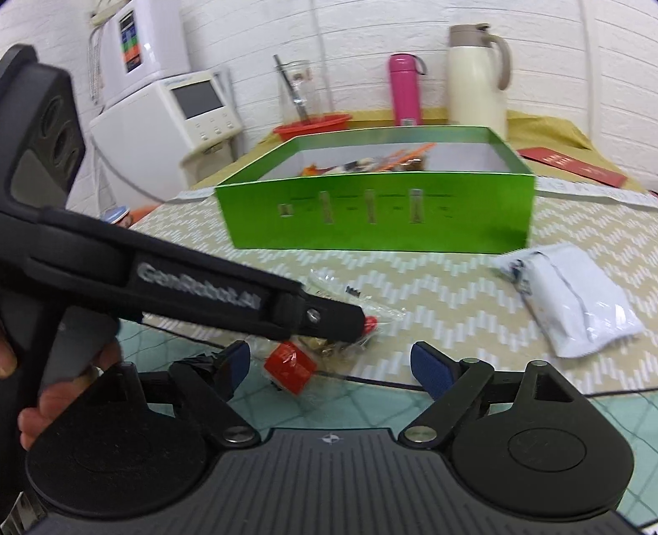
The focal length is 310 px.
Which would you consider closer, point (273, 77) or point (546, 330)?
point (546, 330)

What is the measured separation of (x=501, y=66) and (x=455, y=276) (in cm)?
47.8

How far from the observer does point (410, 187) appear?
0.218 meters

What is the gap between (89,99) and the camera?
2.374 feet

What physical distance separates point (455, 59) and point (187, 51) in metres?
0.774

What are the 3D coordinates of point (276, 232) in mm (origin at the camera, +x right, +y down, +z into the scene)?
(-48, -32, 281)

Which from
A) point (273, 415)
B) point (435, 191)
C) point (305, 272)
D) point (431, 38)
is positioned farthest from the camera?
point (431, 38)

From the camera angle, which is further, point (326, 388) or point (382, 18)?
point (382, 18)

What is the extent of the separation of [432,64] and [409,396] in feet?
2.331

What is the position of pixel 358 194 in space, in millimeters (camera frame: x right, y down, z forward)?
(23, -56, 234)

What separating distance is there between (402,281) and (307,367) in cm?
10.3

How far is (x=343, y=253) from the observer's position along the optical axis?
268mm

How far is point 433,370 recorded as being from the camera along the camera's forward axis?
11.0 cm

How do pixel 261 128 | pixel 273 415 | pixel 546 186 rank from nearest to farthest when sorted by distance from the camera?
1. pixel 273 415
2. pixel 546 186
3. pixel 261 128

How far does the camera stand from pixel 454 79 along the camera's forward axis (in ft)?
1.669

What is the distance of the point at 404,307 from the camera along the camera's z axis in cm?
19.9

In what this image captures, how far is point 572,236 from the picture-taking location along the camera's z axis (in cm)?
22.7

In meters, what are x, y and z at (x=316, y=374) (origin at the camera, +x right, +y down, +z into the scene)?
(-0.007, 0.060, 0.168)

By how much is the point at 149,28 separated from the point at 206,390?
884mm

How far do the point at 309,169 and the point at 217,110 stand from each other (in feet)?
1.928

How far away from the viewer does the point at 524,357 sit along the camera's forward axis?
145 millimetres

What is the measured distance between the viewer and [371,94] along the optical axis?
66.7cm

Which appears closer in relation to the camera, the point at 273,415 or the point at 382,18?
the point at 273,415
